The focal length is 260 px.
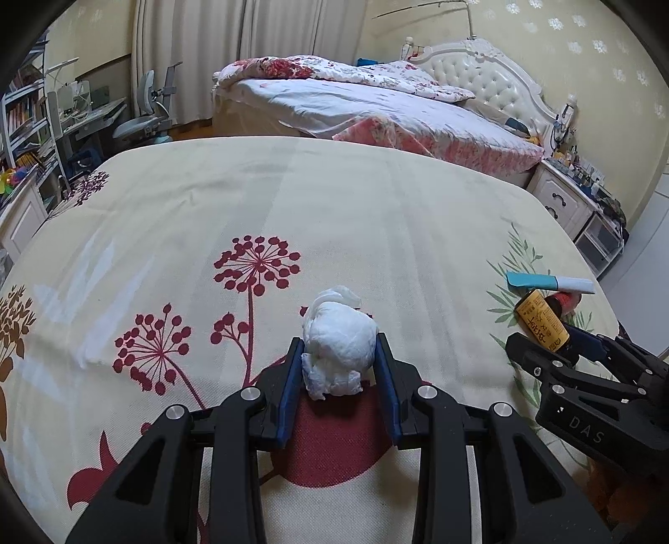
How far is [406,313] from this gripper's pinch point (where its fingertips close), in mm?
49

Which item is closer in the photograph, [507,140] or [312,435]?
[312,435]

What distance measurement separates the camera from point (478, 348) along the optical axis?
141mm

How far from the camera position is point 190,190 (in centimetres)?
20.6

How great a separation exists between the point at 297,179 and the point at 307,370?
0.636ft

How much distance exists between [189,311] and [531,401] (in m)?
0.220

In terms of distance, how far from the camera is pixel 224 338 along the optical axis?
0.404 ft

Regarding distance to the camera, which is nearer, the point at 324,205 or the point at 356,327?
the point at 356,327

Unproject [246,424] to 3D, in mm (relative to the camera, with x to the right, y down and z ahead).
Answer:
(-26, 41, 62)

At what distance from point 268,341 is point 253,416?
0.061m

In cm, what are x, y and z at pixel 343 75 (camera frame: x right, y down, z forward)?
(2.8, -103.4, 98.5)

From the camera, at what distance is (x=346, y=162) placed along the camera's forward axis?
278mm

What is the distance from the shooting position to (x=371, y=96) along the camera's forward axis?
0.712 meters

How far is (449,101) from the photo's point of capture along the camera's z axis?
4.522ft

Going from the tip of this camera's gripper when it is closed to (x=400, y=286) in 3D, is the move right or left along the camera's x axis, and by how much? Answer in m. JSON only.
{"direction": "right", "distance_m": 0.041}

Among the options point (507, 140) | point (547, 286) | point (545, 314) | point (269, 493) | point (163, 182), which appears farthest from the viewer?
point (507, 140)

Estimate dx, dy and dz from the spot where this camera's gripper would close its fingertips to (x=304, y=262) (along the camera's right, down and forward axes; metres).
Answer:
(-0.022, -0.047, 0.036)

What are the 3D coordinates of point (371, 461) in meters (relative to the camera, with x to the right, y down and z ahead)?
(0.015, 0.081, 0.095)

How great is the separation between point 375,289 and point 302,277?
46mm

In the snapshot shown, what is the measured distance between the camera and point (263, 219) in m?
0.189

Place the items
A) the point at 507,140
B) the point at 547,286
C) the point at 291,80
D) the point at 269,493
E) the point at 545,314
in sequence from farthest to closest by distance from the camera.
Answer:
the point at 507,140, the point at 291,80, the point at 547,286, the point at 545,314, the point at 269,493

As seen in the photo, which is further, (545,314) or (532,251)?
(532,251)

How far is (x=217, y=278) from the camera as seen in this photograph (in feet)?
0.484

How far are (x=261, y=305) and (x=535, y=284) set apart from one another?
22.0 centimetres

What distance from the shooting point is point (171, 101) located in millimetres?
1569

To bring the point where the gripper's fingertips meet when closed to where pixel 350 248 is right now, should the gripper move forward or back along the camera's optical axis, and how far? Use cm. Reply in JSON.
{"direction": "forward", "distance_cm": 5.1}

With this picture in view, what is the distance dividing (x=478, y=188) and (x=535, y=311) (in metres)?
0.219
